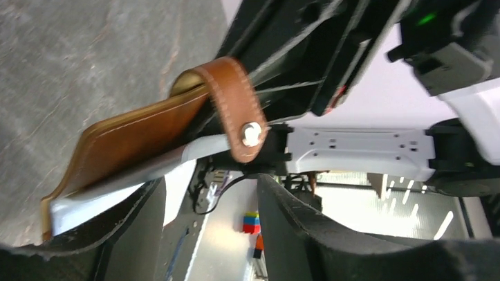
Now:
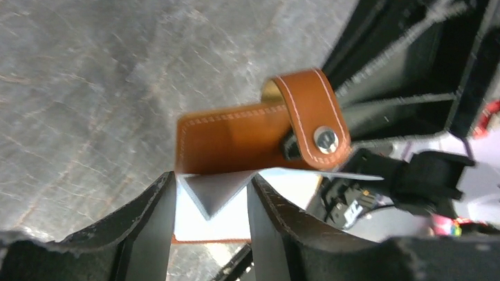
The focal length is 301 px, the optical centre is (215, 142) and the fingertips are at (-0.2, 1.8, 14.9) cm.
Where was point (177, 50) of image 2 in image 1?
out of view
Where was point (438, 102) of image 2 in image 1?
[306, 86]
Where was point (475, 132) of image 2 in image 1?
[327, 110]
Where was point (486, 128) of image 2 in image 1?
[333, 107]
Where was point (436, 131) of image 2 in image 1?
[304, 112]
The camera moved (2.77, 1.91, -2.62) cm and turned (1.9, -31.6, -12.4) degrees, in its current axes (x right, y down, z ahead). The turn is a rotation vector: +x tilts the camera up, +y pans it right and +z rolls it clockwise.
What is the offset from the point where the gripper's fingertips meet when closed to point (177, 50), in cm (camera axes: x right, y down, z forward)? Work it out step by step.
Match in image 1: out of view, so can't triangulate
Depth ~ 27.9 cm
Right of the camera = (x - centre x) * depth / focal length = (177 - 215) * 27.9 / 301 = -3.5 cm
Down from the camera = (y - centre y) * depth / focal length = (50 - 142) * 27.9 / 301 = -8.5 cm
Offset = (right, down, depth) - fingertips = (-3.5, -8.5, 27.9) - (-0.2, 1.8, 14.9) = (-3.3, -10.3, 13.0) cm
Between the fingers? no
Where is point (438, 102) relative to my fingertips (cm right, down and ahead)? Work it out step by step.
Match in image 1: (306, 86)
Lens distortion: small
Corrected for the turn = (306, 86) rotated by (-1.9, 31.6, 12.4) degrees = (568, 127)
Disparity in x = 568 - 438 = 130 px
Pixels from centre = 568 - 215 = 353 px
Depth = (focal length * move right - pixels from centre * move ahead) / disparity = (301 * 2.77 - 353 * (-2.62)) / 130 = (833.77 - (-924.86)) / 130 = 1758.63 / 130 = 13.5 cm
Right of the camera ~ 10.2 cm
Down from the camera ~ -1.8 cm
Offset = (right, down, depth) - fingertips = (10.2, -1.8, 13.5) - (-0.2, 1.8, 14.9) = (10.4, -3.6, -1.4) cm
Between the fingers? no
